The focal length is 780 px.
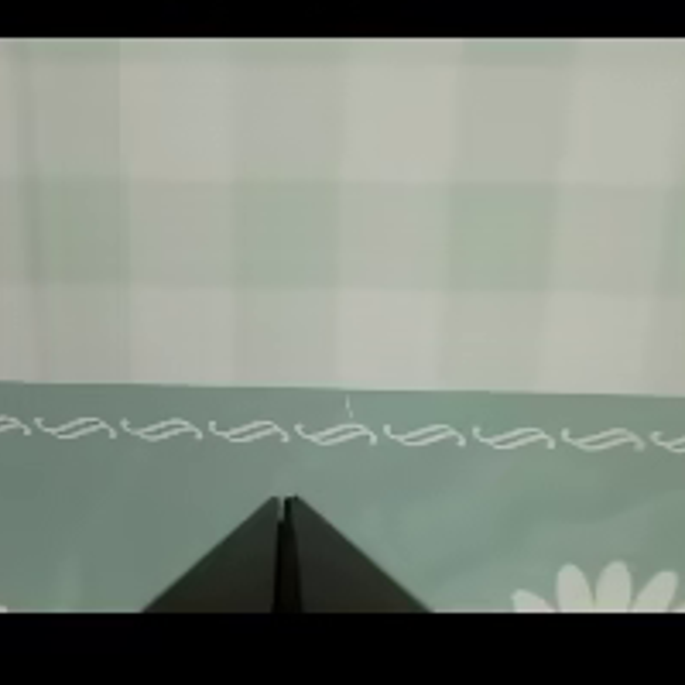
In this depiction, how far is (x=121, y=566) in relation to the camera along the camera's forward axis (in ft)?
1.10

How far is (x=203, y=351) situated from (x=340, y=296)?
6.0 centimetres

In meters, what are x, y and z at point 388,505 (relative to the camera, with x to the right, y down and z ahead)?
(0.020, 0.070, 0.336)

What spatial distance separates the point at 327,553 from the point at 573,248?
200 millimetres

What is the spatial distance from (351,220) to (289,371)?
0.07 m

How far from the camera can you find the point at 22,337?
12.26 inches

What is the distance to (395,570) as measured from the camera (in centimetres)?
34.2

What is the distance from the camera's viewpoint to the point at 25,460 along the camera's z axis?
12.68 inches

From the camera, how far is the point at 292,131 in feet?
0.98

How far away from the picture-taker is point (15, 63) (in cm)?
28.6

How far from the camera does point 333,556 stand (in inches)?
6.07

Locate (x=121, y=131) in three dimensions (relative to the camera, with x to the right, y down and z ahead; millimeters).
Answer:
(-84, -80, 295)

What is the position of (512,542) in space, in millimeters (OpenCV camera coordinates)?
(72, 86, 341)

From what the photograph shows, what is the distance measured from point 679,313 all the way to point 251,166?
17.8 centimetres

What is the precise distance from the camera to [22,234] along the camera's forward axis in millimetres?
302

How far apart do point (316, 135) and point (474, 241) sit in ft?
0.24

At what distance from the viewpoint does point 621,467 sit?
33.6cm

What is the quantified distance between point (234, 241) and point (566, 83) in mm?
135
